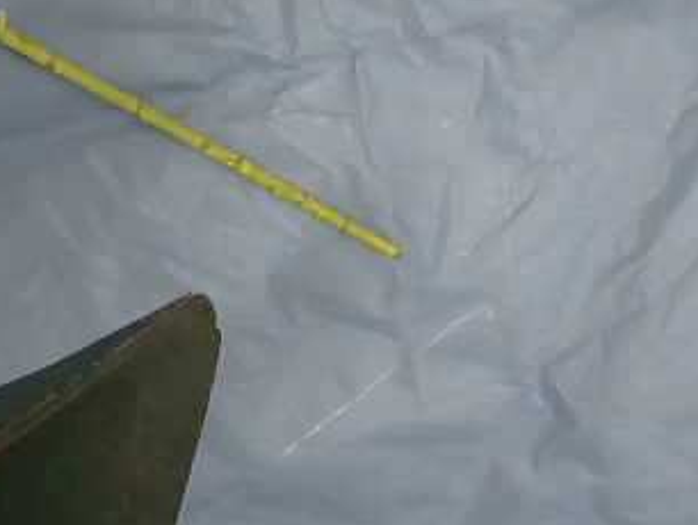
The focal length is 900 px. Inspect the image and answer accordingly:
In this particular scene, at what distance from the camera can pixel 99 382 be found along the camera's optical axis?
0.113 metres

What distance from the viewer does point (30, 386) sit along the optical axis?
11.0cm

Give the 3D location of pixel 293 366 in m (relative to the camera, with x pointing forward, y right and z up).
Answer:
(0.319, -0.018, -0.036)

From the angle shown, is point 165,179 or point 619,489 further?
point 619,489

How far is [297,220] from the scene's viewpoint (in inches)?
12.10

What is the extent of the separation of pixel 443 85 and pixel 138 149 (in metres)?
0.102

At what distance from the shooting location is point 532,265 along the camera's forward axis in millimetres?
327

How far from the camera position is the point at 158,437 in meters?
0.131

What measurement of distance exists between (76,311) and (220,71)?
89mm

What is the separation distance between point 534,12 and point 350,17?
0.066 m

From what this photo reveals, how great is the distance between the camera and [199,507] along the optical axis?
32.5 centimetres

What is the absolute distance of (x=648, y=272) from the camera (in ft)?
1.097

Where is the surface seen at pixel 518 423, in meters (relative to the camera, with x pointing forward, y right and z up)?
(0.340, 0.065, -0.061)

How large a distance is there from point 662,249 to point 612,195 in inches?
1.23

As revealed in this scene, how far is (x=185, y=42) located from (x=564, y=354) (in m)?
0.176

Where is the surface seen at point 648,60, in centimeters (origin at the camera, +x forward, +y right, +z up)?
(31.7, 11.1, 7.5)

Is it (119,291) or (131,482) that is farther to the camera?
(119,291)

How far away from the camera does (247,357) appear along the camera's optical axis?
315 mm

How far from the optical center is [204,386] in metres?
0.152

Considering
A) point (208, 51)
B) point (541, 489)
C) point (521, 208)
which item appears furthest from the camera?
point (541, 489)

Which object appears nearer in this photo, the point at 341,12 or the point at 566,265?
the point at 341,12

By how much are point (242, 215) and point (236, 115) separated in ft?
0.108

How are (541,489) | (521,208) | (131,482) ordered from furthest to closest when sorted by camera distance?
(541,489) → (521,208) → (131,482)
